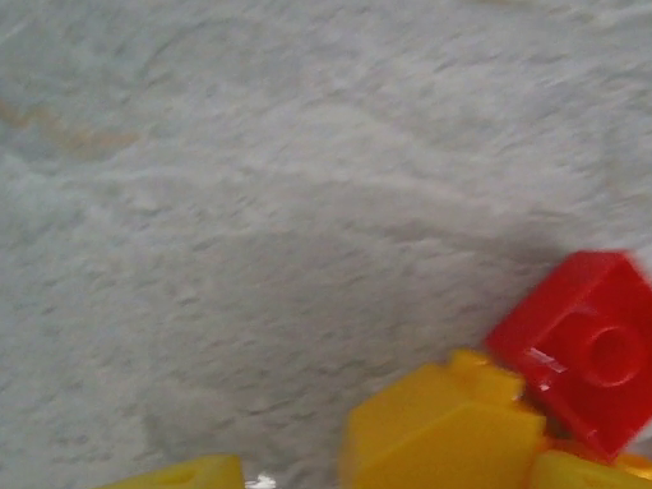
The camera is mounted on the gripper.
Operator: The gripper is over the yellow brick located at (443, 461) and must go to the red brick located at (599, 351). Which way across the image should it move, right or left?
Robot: right
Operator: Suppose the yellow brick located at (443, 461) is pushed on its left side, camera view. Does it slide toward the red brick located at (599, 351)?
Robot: yes
